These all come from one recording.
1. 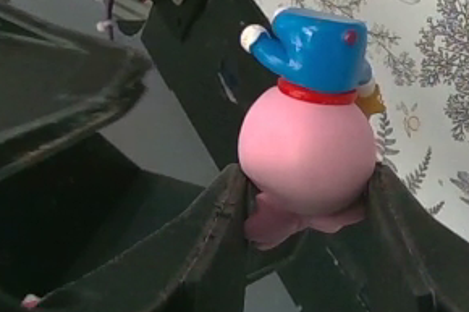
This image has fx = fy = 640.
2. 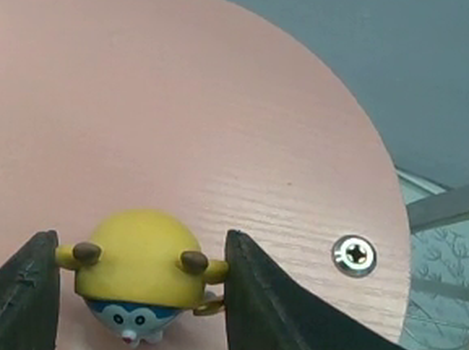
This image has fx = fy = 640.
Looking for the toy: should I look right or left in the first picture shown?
right
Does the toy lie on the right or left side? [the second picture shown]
left
